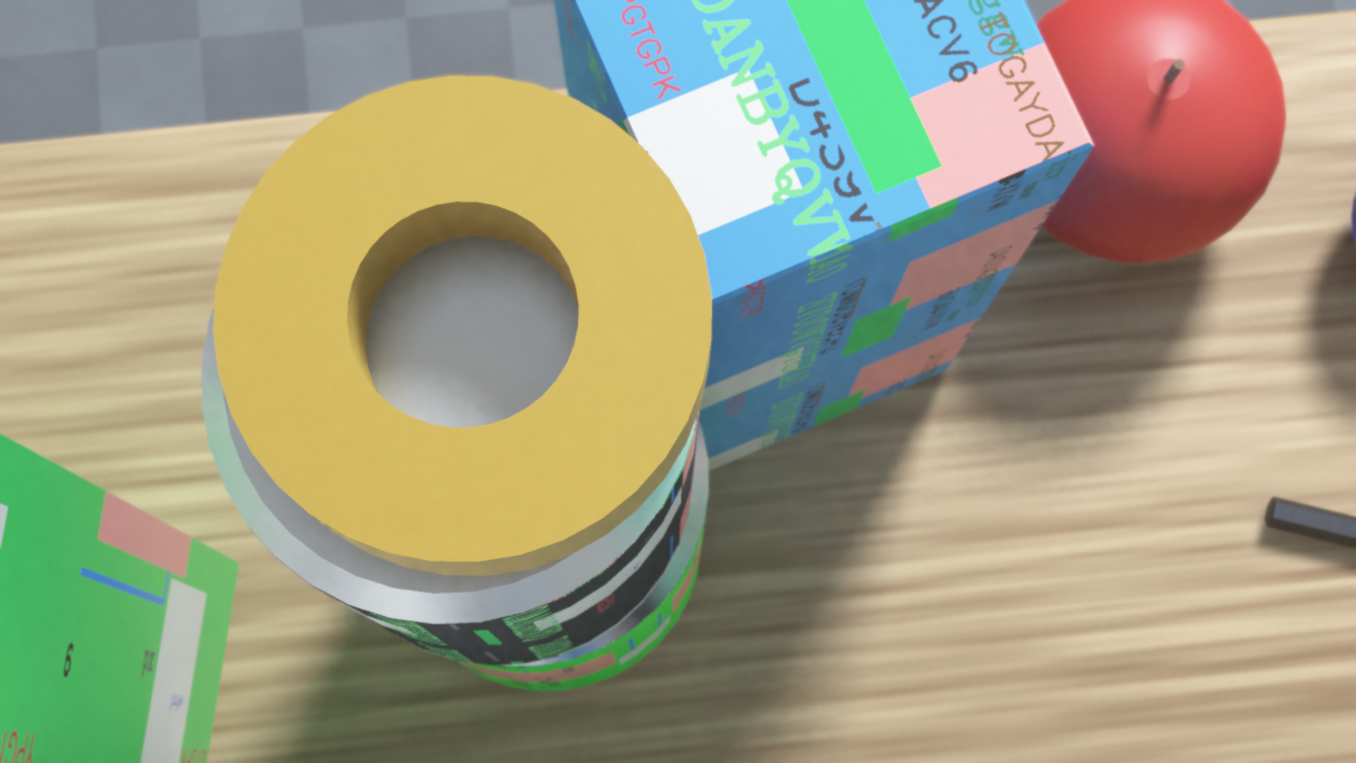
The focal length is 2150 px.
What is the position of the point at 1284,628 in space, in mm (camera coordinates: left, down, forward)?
(-149, 61, 528)

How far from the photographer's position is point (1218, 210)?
0.50 m

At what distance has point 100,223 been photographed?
54.6 centimetres

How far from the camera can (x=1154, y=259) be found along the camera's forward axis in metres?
0.51

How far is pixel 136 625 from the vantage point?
0.44 m

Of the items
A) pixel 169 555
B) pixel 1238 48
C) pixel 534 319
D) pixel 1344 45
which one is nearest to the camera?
pixel 534 319

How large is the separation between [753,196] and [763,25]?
1.15 inches

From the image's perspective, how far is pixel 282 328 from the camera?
0.972ft

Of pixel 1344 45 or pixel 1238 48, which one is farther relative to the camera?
pixel 1344 45

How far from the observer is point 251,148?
1.803ft

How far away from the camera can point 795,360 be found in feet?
1.41

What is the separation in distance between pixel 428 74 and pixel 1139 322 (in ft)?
2.32

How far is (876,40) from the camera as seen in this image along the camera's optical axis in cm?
35.5

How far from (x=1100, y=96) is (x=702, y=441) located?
0.13 m

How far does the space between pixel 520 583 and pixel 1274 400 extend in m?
0.29

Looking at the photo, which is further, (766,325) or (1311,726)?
(1311,726)

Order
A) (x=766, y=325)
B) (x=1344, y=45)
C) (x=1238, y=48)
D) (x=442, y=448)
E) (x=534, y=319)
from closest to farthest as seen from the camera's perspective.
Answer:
(x=442, y=448) → (x=534, y=319) → (x=766, y=325) → (x=1238, y=48) → (x=1344, y=45)

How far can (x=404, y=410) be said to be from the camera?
1.029 ft

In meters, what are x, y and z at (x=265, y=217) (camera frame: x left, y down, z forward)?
(0.057, -0.023, 0.299)

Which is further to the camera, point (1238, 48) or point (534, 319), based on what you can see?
point (1238, 48)

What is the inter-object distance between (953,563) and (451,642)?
207mm

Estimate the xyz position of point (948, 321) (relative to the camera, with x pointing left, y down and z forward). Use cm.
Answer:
(-5.9, -1.3, 46.6)

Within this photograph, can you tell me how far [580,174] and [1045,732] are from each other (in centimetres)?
27.0
